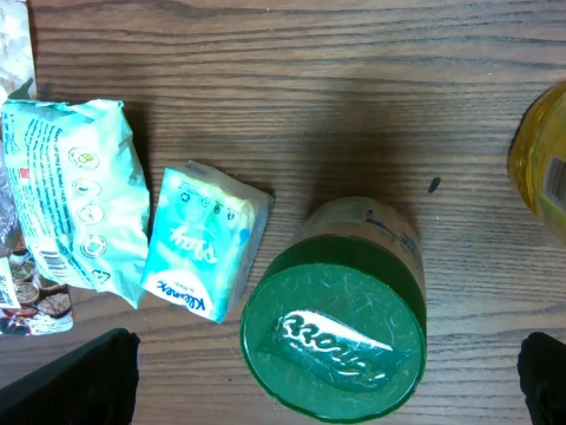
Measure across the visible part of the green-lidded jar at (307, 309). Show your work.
True size ≈ 6.1 cm
Edge pixels: (244, 309), (425, 309)
Apparent size = 425 - 244 = 181 px
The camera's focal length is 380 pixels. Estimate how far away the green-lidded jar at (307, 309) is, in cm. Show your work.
Depth = focal length * true size / apparent size = 380 * 6.1 / 181 = 12.8 cm
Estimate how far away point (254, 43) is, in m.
0.19
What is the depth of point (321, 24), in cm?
17.9
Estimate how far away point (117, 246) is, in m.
0.21
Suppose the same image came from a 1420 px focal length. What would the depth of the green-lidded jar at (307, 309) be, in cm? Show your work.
Depth = focal length * true size / apparent size = 1420 * 6.1 / 181 = 47.9 cm
